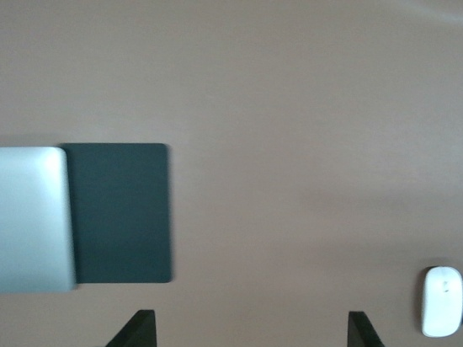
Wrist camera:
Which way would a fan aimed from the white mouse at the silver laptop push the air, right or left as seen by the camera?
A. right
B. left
B

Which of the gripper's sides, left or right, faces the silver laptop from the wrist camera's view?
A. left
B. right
A

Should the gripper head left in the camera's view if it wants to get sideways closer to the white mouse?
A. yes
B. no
B

